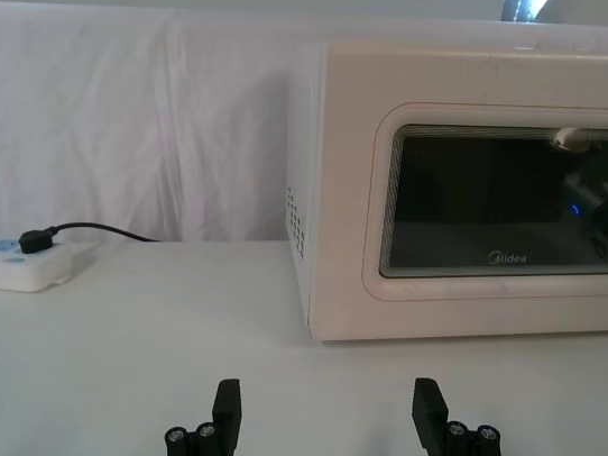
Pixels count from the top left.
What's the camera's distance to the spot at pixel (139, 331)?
Roughly 41.2 centimetres from the viewpoint.
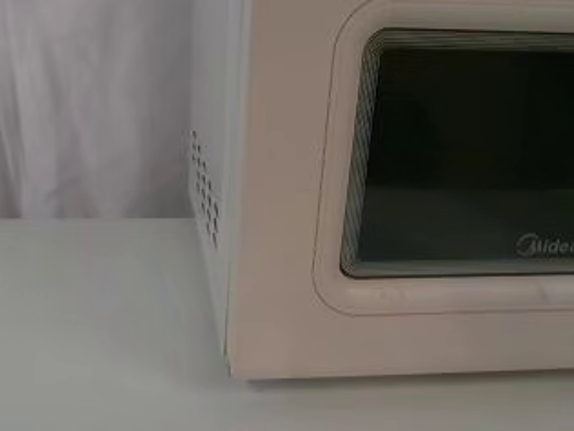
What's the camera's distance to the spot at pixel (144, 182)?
Roughly 68.3 centimetres from the viewpoint.
